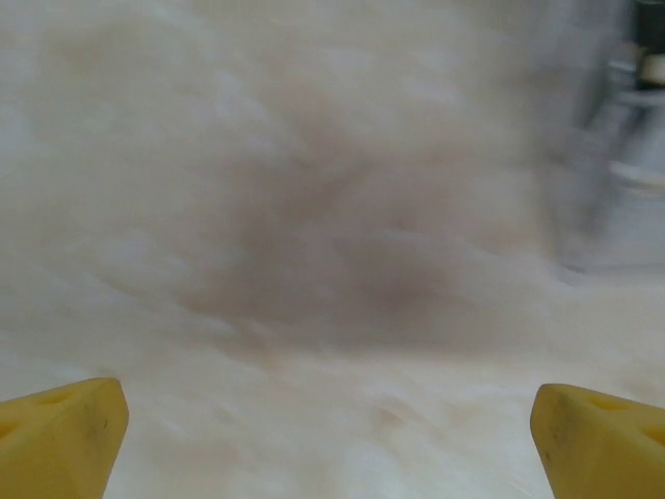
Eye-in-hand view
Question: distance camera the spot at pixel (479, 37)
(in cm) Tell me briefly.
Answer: The spot at pixel (479, 37) sits 17.9 centimeters from the camera.

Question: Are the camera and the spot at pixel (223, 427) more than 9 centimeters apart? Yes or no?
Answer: Yes.

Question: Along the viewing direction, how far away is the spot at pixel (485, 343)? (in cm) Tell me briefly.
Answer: The depth of the spot at pixel (485, 343) is 16.2 centimeters.

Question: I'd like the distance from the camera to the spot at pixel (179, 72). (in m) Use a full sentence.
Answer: In this image, the depth of the spot at pixel (179, 72) is roughly 0.197 meters.

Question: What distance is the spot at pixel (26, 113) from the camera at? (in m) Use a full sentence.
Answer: The spot at pixel (26, 113) has a depth from the camera of 0.204 meters.

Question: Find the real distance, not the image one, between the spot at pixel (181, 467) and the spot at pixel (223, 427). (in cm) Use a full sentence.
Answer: The distance of the spot at pixel (181, 467) from the spot at pixel (223, 427) is about 2.5 centimeters.

